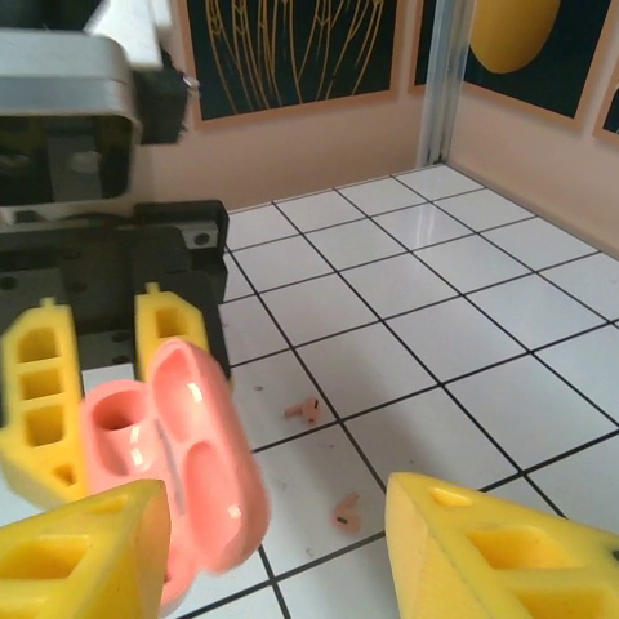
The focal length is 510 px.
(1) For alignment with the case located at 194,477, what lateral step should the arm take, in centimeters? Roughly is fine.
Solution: Left 2cm.
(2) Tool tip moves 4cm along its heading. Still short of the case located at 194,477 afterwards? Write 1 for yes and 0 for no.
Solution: 0
